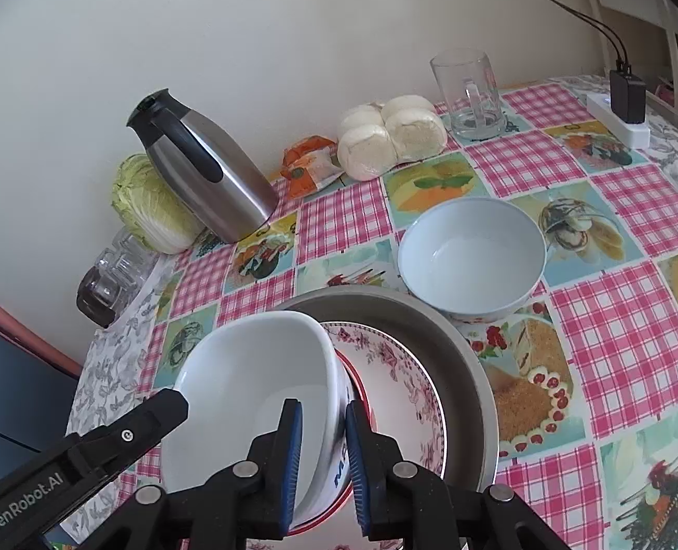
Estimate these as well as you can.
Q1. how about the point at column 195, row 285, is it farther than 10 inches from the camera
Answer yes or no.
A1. Yes

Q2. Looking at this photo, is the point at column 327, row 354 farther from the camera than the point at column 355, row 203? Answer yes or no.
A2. No

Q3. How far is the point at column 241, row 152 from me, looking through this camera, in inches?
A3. Roughly 18.1 inches.

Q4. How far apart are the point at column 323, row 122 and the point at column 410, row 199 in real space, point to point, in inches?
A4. Best guess: 12.2 inches.

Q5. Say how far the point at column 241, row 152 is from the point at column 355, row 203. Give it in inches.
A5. roughly 8.3 inches

